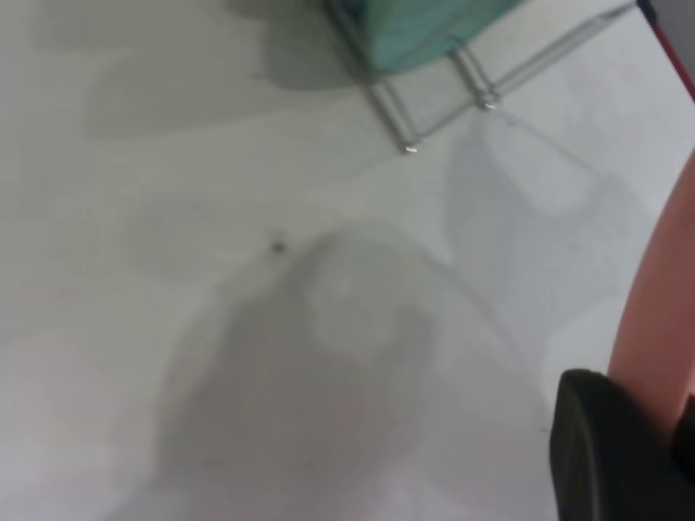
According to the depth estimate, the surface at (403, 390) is 28.0 cm from the camera.
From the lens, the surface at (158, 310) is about 22.3 cm away.
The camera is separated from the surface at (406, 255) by 30.8 cm.
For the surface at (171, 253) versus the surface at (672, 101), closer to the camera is the surface at (171, 253).
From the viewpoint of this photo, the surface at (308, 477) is 23.8 cm away.
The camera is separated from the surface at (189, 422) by 21.7 cm.
